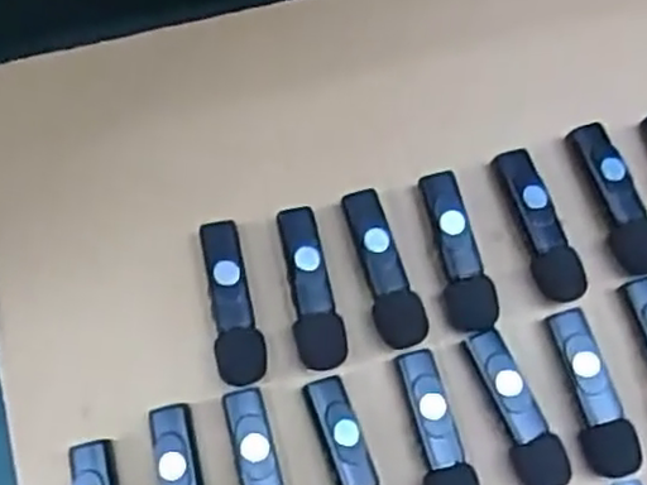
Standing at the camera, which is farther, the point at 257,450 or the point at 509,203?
the point at 509,203

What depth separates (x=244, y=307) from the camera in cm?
32.1

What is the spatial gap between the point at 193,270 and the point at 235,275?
2.2 cm

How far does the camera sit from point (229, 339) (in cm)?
32.0

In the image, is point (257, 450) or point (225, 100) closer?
point (257, 450)

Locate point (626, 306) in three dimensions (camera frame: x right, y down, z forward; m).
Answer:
(0.122, 0.026, 0.331)

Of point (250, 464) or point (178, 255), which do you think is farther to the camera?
point (178, 255)

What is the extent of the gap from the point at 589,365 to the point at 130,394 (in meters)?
0.178

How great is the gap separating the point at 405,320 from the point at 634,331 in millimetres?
95

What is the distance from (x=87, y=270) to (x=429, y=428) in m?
0.151

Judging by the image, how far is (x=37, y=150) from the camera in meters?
0.345

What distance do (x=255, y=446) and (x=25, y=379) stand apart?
98mm

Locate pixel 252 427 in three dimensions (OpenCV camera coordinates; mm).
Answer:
(-27, 69, 308)

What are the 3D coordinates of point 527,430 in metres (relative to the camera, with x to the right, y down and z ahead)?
(0.077, 0.070, 0.308)

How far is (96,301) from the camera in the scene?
335 millimetres

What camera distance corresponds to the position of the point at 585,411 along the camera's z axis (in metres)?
0.316

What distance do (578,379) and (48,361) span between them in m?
0.208

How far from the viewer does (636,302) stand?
0.326 metres

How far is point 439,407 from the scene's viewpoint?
31.0 cm

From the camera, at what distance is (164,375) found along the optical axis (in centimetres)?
32.5

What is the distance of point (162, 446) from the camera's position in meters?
0.306
